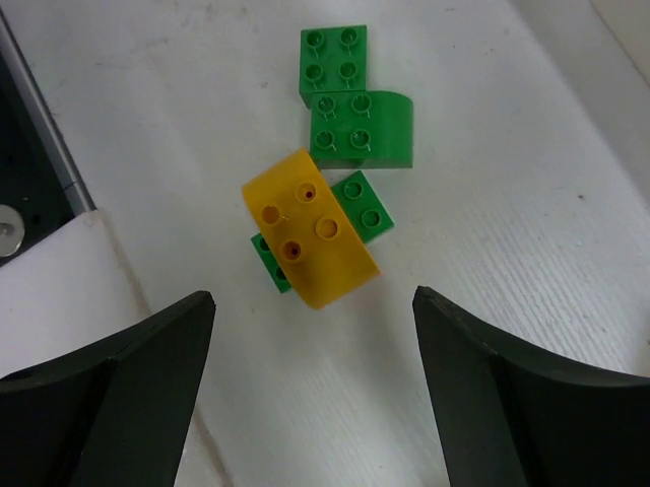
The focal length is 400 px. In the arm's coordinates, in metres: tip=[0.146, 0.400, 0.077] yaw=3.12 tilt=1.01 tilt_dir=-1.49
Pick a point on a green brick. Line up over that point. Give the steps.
Green brick: pixel (332, 53)
Going straight down, the gripper lands at: (316, 298)
Error right in the image: about 0.006 m
Error up in the image: about 0.113 m
Image right, in the arm's axes = (cos(yaw), sin(yaw)) = (cos(3.12), sin(3.12)) = (-1.000, 0.022)
Image up, in the arm's axes = (-sin(yaw), cos(yaw)) = (-0.022, -1.000)
Move = error right * image right + error up * image up = 0.006 * (-1.000, 0.022) + 0.113 * (-0.022, -1.000) = (-0.008, -0.113) m
New position = tip + move = (0.146, 0.400) + (-0.008, -0.113) = (0.138, 0.287) m
Length of the move = sqrt((-0.008)^2 + (-0.113)^2) = 0.113 m
Already lined up (within 0.02 m)? 0.113 >= 0.02, so no
